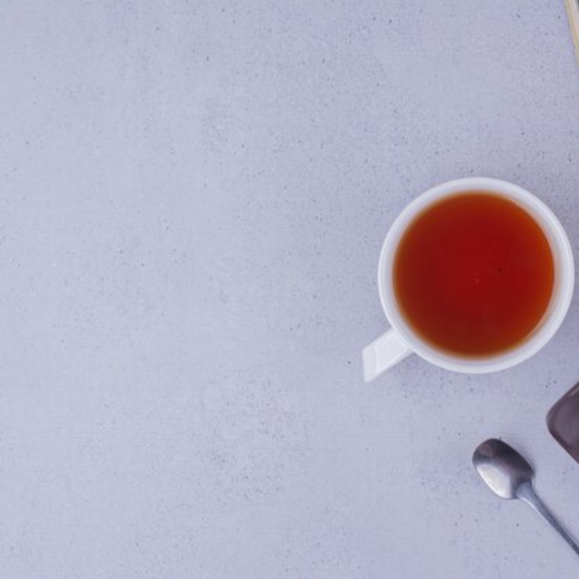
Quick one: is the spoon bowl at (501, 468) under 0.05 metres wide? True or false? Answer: True
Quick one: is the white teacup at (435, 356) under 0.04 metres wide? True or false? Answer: False
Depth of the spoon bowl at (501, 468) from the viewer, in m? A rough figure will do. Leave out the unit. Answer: 0.58
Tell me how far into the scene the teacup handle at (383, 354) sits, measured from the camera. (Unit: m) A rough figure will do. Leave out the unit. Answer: 0.55
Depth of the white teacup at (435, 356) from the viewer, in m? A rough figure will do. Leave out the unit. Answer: 0.54
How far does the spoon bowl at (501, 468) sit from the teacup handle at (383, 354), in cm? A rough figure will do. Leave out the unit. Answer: 9
